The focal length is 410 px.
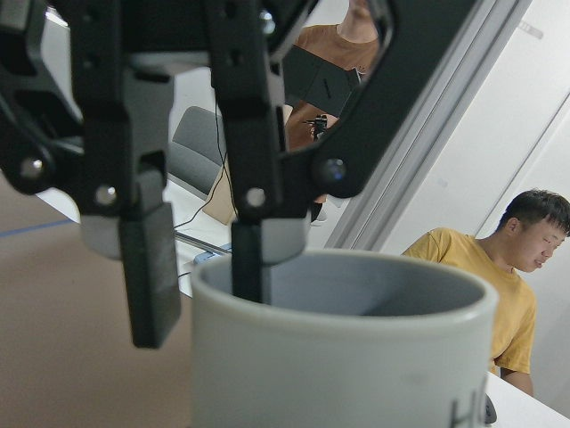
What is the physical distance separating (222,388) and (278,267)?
68 millimetres

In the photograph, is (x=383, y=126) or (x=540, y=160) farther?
(x=540, y=160)

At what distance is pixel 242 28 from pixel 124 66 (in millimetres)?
28

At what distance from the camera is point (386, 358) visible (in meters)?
0.087

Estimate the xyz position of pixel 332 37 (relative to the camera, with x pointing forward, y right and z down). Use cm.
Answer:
(158.5, 17.9, -67.6)

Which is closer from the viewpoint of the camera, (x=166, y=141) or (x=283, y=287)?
(x=166, y=141)

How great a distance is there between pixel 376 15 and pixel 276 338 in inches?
2.79

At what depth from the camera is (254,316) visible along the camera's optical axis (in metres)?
0.090

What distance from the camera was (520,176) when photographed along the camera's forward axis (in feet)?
7.173

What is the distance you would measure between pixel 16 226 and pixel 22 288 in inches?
5.52

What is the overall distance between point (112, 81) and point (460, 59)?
44.3cm

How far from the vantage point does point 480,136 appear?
7.259 ft

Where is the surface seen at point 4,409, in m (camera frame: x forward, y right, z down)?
(0.335, -0.232, 0.162)

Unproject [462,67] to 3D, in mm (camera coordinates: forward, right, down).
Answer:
(444, 190, -157)

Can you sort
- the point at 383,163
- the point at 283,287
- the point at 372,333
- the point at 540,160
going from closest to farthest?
1. the point at 372,333
2. the point at 283,287
3. the point at 383,163
4. the point at 540,160

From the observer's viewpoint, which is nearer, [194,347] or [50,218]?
[194,347]

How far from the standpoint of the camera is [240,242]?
102mm

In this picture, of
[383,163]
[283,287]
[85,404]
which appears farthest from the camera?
[383,163]

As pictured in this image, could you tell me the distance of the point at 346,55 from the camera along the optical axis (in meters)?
1.562

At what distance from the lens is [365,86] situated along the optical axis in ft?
0.284

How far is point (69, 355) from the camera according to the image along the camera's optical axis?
0.415 metres

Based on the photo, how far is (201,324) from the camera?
4.02 inches

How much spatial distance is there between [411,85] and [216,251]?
890mm
